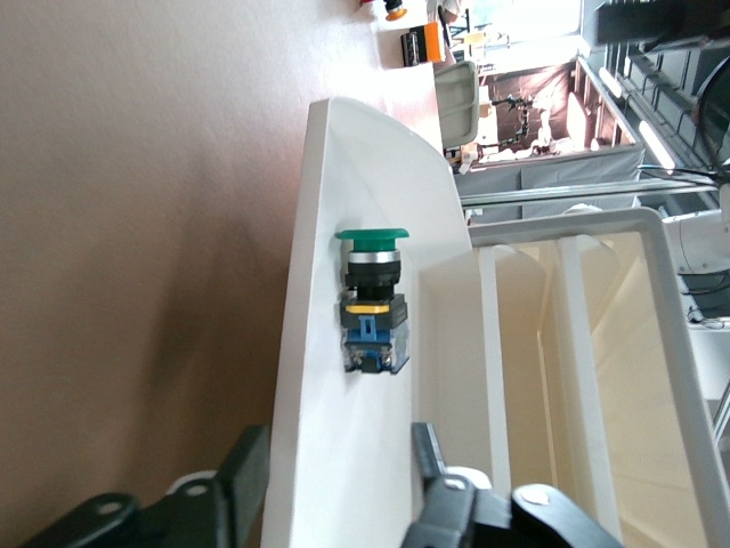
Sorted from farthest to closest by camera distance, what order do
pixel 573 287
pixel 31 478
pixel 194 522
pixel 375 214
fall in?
pixel 573 287 → pixel 375 214 → pixel 31 478 → pixel 194 522

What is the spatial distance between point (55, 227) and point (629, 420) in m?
0.377

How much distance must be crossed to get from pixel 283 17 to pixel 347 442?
0.333m

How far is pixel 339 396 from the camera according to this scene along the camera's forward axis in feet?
0.763

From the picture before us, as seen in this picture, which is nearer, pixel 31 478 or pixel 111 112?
pixel 31 478

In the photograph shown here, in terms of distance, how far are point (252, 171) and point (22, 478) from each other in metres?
0.212

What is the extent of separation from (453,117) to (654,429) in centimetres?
181.4

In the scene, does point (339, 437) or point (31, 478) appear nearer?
point (31, 478)

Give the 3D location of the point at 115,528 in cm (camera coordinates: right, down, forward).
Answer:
(-5.7, 5.6, 9.9)

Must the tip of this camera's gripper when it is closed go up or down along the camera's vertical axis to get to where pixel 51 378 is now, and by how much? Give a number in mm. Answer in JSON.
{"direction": "up", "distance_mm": 26}

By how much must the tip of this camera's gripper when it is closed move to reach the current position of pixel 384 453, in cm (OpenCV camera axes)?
(2.1, 5.2, 12.5)

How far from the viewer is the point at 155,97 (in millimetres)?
215

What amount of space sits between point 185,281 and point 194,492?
13.9 centimetres

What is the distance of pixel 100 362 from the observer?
178mm

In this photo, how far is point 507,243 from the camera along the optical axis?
390 millimetres

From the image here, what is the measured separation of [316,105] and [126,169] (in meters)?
0.095

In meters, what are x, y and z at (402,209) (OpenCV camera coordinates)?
(0.026, -0.053, 0.337)

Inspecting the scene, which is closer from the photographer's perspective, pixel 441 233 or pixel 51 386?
pixel 51 386

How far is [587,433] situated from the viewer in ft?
1.000

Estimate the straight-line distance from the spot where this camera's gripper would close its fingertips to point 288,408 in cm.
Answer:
2.4

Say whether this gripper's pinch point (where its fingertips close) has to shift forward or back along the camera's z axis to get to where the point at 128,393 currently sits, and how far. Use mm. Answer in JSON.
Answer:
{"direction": "forward", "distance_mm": 26}

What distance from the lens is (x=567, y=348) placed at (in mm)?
349

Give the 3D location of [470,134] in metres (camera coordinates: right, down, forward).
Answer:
(0.453, -0.643, 1.958)

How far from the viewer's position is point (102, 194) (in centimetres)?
18.2

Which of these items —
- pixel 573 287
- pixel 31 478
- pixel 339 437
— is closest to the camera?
pixel 31 478

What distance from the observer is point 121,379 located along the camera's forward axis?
18.7 centimetres

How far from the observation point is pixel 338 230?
0.830 ft
